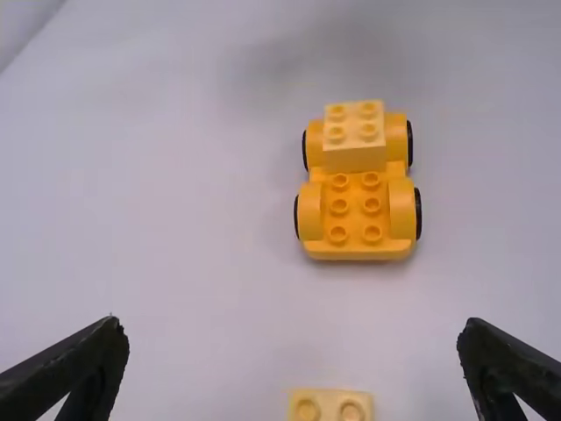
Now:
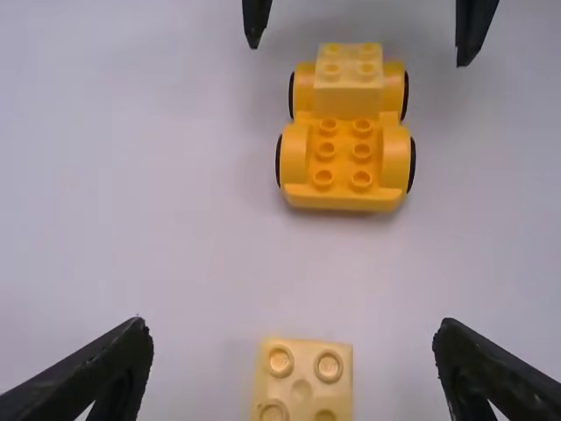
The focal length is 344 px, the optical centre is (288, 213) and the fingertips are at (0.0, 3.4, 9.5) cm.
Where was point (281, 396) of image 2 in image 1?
out of view
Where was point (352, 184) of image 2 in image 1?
[364, 239]
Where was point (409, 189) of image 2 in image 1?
[419, 237]
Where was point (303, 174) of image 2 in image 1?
[320, 231]
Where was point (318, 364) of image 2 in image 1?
[341, 413]
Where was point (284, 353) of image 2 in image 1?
[310, 405]
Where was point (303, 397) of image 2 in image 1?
out of view
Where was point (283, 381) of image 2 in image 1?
out of view
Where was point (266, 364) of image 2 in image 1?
[295, 416]
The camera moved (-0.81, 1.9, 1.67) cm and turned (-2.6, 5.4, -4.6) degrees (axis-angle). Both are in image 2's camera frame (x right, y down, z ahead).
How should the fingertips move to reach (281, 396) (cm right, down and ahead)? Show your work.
Same point in image 1: out of view, so can't triangulate
Depth ≈ 10.9 cm
Right of the camera = (x - centre x) × depth / focal length = (281 - 288) × 10.9 / 344 = -0.2 cm
Down from the camera = (y - centre y) × depth / focal length = (396 - 213) × 10.9 / 344 = 5.8 cm
Offset = (right, down, depth) - fingertips = (-0.2, 5.8, 10.9) - (0.0, 3.4, 9.5) = (-0.2, 2.4, 1.4) cm
Between the fingers? no
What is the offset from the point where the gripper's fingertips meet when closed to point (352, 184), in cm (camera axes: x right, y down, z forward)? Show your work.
Same point in image 1: (364, 239)
Lens distortion: small
Corrected for the turn = (364, 239) rotated by (2.6, -5.4, 4.6) degrees = (329, 228)
Parallax in y = 228 - 184 = 44 px
Pixels from centre = 228 - 213 = 15 px
Depth = (focal length × move down - pixels from centre × move ahead) / parallax = (344 × 1.9 - 15 × 1.67) / 44 = (653.6 - 25.05) / 44 = 628.55 / 44 = 14.3 cm
Right of the camera = (x - centre x) × depth / focal length = (352 - 288) × 14.3 / 344 = 2.7 cm
Down from the camera = (y - centre y) × depth / focal length = (184 - 213) × 14.3 / 344 = -1.2 cm
Offset = (right, down, depth) - fingertips = (2.7, -1.2, 14.3) - (0.0, 3.4, 9.5) = (2.7, -4.6, 4.8) cm
Between the fingers? no
